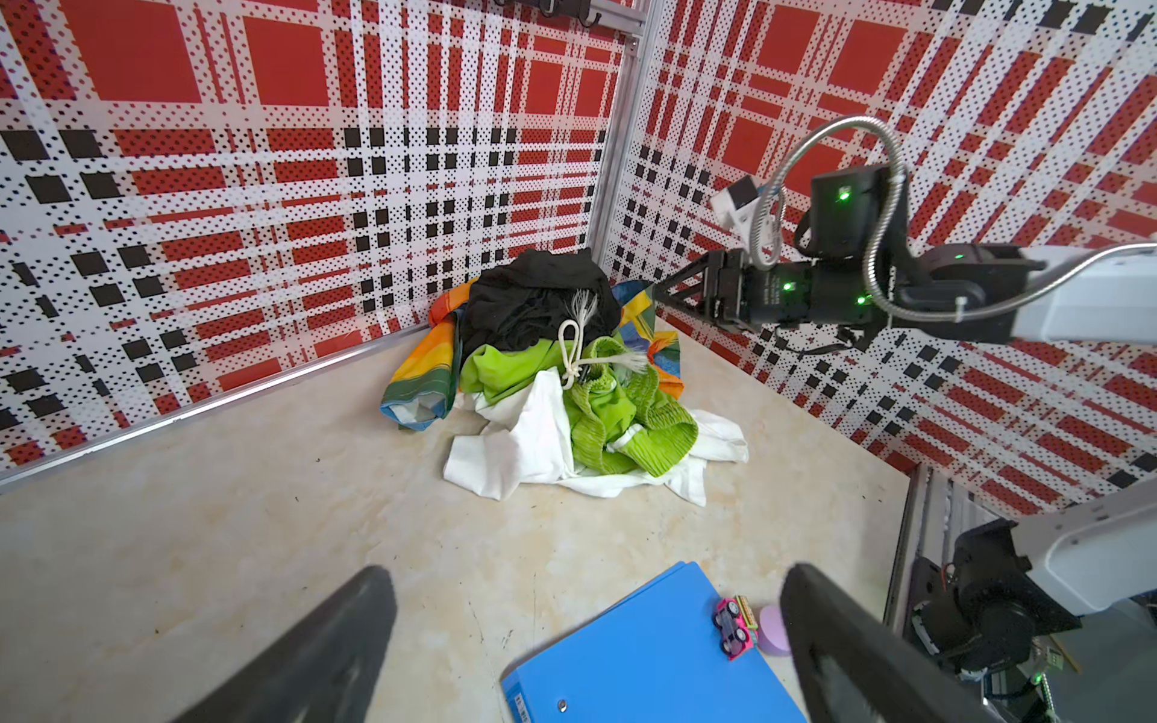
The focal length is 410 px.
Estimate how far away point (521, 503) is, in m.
0.48
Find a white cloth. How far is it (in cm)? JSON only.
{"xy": [520, 450], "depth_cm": 46.5}
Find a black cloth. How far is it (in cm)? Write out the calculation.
Position in the image: (520, 294)
Endpoints: (465, 309), (611, 288)
Span in the image = √((611 - 465)² + (309 - 288)²) = 148 px
True span ≈ 20.3 cm
Depth = focal length × true span / span in the image = 410 × 20.3 / 148 = 56.2 cm
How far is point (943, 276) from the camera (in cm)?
31.1
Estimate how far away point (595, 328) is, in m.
0.54
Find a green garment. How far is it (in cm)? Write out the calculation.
Position in the image: (608, 405)
Endpoints: (570, 421), (694, 419)
Span in the image = √((694 - 570)² + (421 - 419)²) = 124 px
True span ≈ 16.7 cm
Depth = focal length × true span / span in the image = 410 × 16.7 / 124 = 55.2 cm
